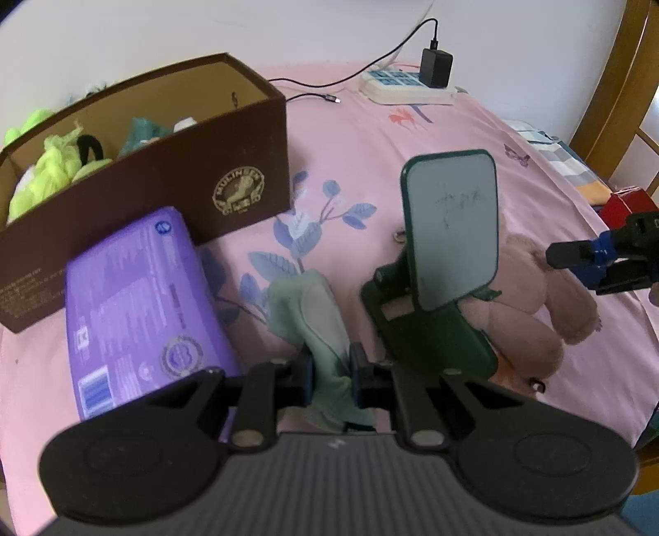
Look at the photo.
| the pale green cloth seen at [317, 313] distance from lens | 5.1 inches. |
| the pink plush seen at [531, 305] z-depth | 7.7 inches. |
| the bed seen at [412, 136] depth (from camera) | 14.9 inches. |
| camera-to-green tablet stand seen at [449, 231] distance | 6.0 inches. |
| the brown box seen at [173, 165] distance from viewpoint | 6.6 inches. |
